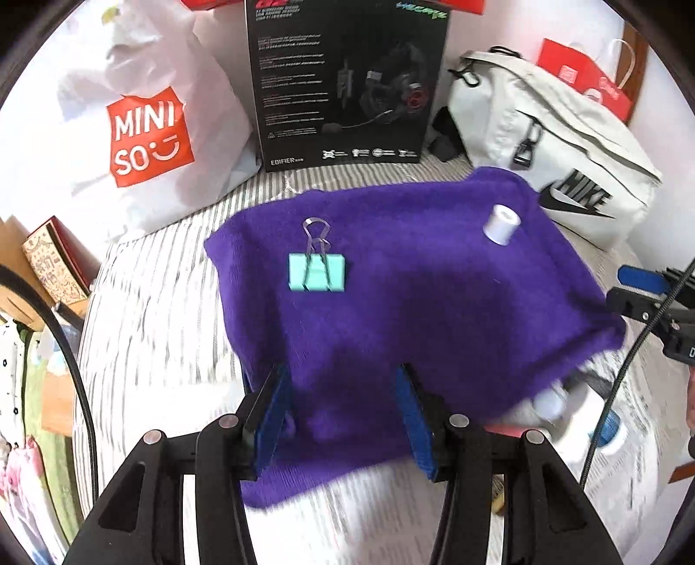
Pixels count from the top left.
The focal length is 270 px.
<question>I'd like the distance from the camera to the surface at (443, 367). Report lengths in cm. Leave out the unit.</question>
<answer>17.8</answer>
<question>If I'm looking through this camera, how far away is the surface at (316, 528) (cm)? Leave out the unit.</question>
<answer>12.4</answer>
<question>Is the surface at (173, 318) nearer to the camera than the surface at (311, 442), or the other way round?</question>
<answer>surface at (311, 442)</answer>
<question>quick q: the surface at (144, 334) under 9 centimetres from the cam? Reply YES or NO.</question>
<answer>NO.</answer>
